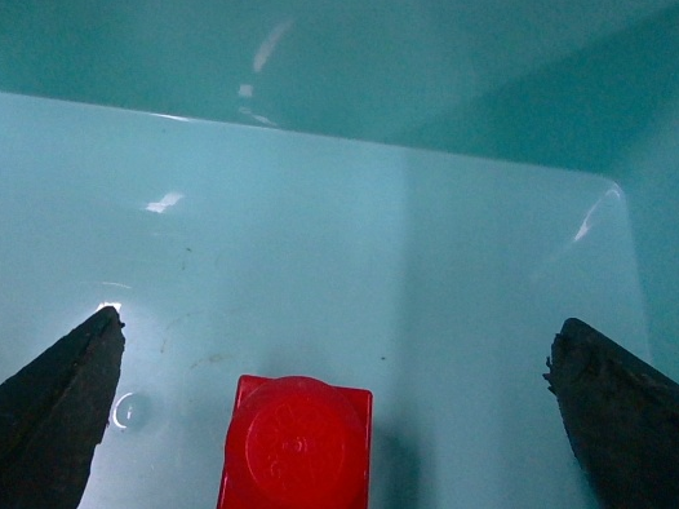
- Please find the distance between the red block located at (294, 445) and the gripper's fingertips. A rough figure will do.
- About 2 cm.
